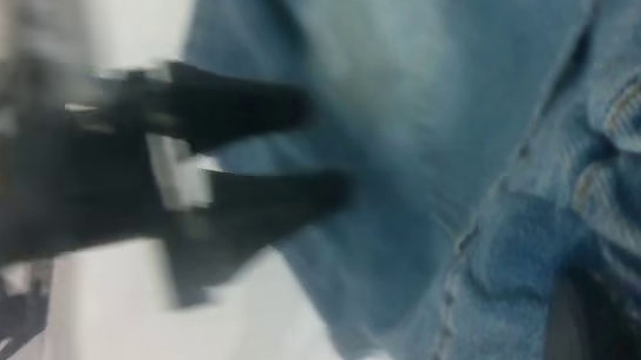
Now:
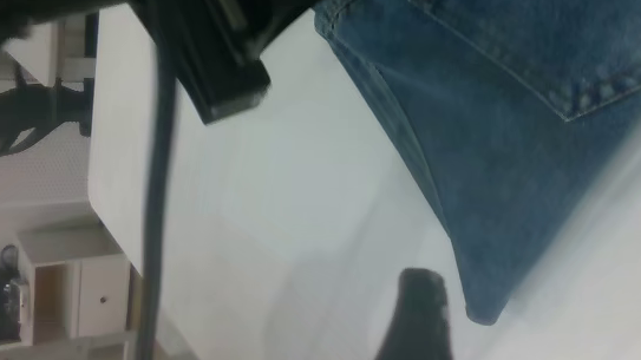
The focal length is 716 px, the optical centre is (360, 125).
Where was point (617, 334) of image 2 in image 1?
out of view
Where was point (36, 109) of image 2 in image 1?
[11, 318]
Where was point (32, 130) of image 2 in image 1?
[9, 340]
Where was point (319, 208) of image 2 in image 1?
[234, 342]
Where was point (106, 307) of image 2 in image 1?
out of view
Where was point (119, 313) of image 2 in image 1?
out of view
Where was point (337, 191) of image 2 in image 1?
[249, 320]
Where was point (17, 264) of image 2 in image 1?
out of view
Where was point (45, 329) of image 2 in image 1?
out of view
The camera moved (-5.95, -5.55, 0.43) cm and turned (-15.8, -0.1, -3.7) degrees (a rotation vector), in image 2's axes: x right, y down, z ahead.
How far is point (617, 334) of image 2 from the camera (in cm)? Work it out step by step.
In image 1: out of view, so can't triangulate
Depth by eye ≈ 31.2 cm
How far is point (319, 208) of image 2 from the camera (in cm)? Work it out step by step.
In image 1: (234, 342)
Lens distortion: small
With the camera's turn undone = (234, 342) rotated by (15.8, 0.1, 3.7) degrees = (234, 130)
Parallax in x = 234 − 319 = -85 px
Pixels from centre = 234 − 360 = -126 px
Depth = (focal length × move right − pixels from centre × move ahead) ÷ parallax = (716 × (-5.95) − (-126) × 0.43) ÷ (-85) = (-4260.2 − (-54.18)) ÷ (-85) = -4206.02 ÷ (-85) = 49.5 cm
